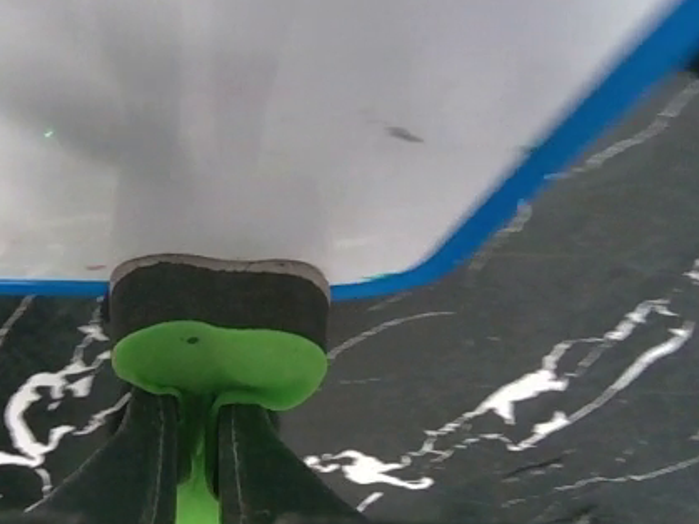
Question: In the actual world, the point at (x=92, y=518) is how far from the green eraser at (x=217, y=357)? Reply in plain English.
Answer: Straight-line distance, the point at (x=92, y=518) to the green eraser at (x=217, y=357): 45 mm.

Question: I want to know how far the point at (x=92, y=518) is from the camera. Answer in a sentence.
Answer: The range from the camera to the point at (x=92, y=518) is 71 mm.

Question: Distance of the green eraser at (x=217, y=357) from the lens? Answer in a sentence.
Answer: The camera's distance to the green eraser at (x=217, y=357) comes out to 114 mm.

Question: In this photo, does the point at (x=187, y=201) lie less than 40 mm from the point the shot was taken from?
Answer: Nope.

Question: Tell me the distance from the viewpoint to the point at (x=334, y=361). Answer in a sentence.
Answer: The camera depth at the point at (x=334, y=361) is 151 mm.

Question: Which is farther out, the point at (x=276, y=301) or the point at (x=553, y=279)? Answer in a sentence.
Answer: Between the point at (x=276, y=301) and the point at (x=553, y=279), the one lying at greater depth is the point at (x=553, y=279).

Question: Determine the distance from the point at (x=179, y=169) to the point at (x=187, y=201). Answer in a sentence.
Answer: The vector from the point at (x=179, y=169) to the point at (x=187, y=201) has a length of 7 mm.

